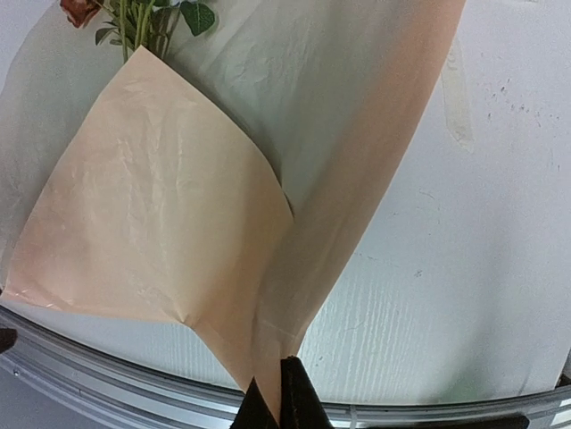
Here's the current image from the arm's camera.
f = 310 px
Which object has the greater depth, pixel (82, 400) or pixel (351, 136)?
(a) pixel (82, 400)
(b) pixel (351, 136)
(a)
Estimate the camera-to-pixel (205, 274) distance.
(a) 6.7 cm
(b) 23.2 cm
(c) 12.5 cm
(b)
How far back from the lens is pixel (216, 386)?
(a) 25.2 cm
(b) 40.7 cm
(a)
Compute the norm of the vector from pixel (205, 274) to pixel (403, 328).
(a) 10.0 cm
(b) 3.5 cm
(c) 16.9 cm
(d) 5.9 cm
(c)
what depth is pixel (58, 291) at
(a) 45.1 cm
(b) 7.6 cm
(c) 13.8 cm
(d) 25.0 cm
(d)
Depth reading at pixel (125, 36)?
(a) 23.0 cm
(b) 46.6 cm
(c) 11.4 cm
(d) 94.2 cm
(a)
